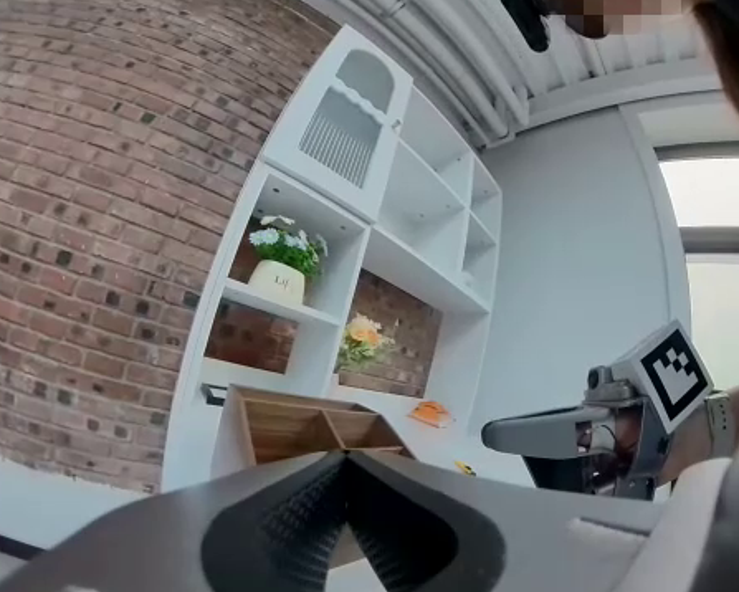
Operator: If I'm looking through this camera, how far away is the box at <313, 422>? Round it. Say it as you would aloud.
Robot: twenty-five centimetres
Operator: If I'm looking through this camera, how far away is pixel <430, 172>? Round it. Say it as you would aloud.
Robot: eighty-one centimetres
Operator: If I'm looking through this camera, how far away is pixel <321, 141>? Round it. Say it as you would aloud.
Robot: fifty-three centimetres
